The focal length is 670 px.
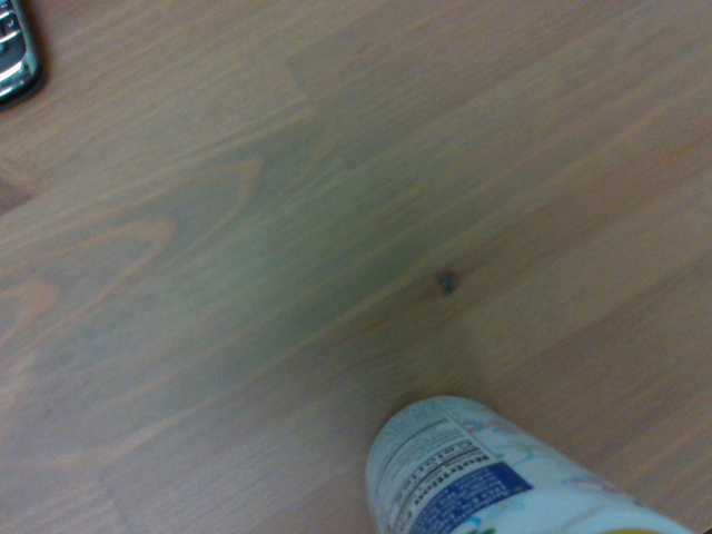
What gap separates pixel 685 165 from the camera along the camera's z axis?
0.26 meters

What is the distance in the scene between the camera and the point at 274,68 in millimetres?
246

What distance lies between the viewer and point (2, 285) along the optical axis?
0.24m

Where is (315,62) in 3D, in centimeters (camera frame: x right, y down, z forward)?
(-1.5, -7.2, 24.7)

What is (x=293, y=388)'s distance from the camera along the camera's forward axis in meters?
0.24

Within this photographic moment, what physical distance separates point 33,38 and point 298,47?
0.304ft

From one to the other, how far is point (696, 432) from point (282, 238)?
0.17 meters

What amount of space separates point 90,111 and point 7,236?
0.172 feet

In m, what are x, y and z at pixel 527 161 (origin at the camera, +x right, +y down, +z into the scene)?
(0.064, -0.037, 0.252)

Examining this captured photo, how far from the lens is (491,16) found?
25.3cm

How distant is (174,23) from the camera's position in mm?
244

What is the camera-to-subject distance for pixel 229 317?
9.57 inches

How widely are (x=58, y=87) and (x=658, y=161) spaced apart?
0.723ft

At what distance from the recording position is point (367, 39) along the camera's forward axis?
24.9 cm

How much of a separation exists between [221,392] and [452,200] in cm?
10.9

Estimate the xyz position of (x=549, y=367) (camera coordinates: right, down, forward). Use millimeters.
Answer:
(71, 40, 251)

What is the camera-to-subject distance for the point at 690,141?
0.26 m

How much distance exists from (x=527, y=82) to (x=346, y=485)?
16.3 cm
